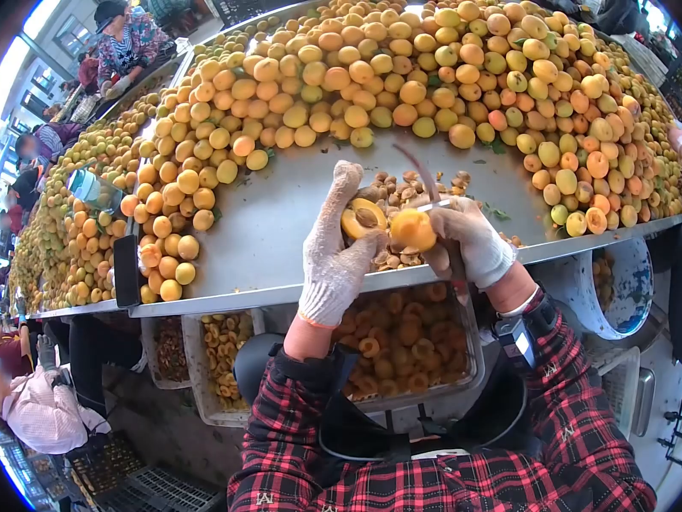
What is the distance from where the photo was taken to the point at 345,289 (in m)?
0.26

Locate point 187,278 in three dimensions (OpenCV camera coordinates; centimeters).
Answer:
(-31.2, 4.3, 46.5)

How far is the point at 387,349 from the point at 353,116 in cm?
48.8

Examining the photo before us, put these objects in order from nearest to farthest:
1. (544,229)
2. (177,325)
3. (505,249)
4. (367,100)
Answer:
(505,249) → (544,229) → (367,100) → (177,325)

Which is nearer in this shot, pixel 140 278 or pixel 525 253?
pixel 525 253

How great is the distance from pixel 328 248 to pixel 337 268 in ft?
0.07

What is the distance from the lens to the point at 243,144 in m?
0.47

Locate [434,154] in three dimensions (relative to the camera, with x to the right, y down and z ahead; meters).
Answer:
(0.178, -0.195, 0.456)

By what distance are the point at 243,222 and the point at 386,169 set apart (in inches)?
11.47

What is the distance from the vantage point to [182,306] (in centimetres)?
41.8

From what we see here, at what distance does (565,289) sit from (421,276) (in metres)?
0.48

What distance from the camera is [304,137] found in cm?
48.5

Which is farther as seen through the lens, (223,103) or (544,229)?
(223,103)

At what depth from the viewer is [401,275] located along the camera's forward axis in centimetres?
35.5

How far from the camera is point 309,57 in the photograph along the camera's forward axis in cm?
41.8

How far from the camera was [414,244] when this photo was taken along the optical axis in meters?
0.26

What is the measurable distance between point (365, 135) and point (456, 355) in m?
0.49

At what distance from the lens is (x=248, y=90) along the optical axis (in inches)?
18.11

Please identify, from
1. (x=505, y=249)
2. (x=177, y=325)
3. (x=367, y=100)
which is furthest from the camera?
(x=177, y=325)

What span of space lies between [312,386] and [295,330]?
0.07 metres

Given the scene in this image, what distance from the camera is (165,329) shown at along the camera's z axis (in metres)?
0.88

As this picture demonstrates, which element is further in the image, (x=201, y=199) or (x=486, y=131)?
(x=201, y=199)

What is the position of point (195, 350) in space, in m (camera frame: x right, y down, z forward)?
(-0.525, 0.332, 0.792)
